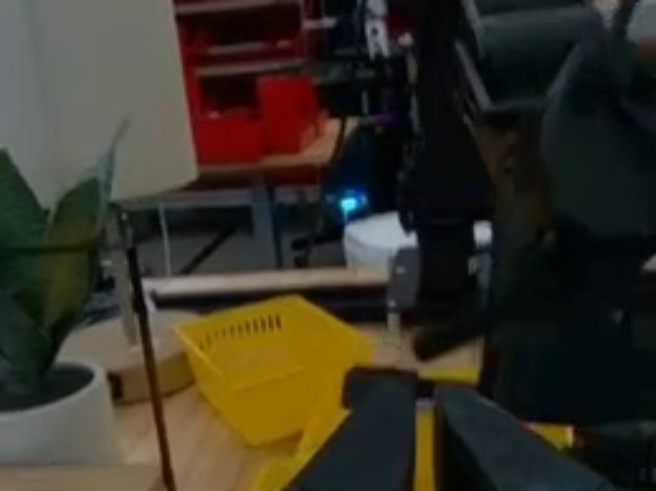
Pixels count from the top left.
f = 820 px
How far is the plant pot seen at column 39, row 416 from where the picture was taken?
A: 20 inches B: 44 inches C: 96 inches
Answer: A
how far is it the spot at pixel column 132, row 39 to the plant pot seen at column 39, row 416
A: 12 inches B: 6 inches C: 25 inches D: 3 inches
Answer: A
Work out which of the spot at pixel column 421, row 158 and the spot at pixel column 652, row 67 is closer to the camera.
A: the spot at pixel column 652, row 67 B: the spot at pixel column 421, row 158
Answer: A
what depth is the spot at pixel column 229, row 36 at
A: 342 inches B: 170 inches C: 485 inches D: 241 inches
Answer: B
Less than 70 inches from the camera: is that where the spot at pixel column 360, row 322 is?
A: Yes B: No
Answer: A
